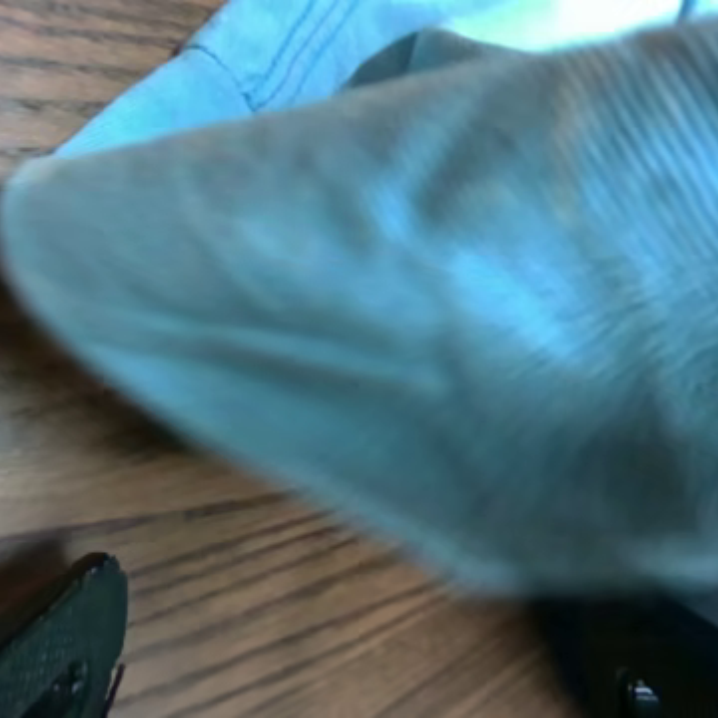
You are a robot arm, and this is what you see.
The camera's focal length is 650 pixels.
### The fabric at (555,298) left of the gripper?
No

